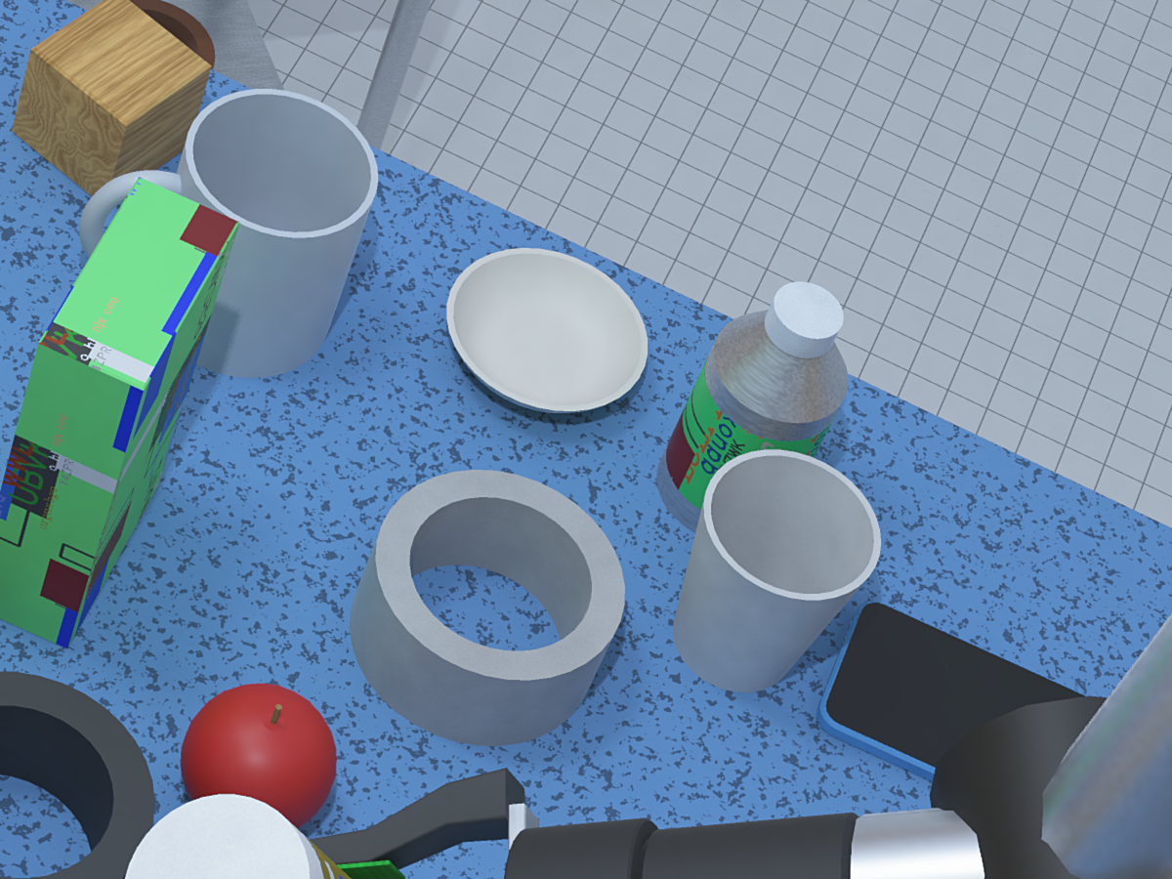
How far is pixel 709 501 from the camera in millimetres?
1627

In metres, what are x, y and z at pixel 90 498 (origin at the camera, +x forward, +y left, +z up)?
(1.529, 0.188, -0.022)

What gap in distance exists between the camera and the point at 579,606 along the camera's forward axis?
1646 mm

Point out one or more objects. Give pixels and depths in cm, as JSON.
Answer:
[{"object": "block", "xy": [109, 95], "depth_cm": 171.4}]

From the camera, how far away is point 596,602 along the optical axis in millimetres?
1626

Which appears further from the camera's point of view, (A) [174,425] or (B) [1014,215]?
(B) [1014,215]

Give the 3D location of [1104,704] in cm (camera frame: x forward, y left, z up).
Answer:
(123.7, -15.9, -8.2)

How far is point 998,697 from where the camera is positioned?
1704 mm

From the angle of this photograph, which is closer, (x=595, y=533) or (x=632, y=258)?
(x=595, y=533)

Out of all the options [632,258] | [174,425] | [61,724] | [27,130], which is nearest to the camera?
[61,724]

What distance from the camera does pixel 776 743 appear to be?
1.668m

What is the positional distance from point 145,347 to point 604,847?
0.310 m

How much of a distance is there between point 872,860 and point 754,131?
6.331ft

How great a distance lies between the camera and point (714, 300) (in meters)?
3.032

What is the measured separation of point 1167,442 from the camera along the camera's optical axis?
10.061 ft

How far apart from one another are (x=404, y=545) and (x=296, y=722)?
10.7cm

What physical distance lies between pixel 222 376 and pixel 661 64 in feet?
4.927

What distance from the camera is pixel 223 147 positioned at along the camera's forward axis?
1.705 meters
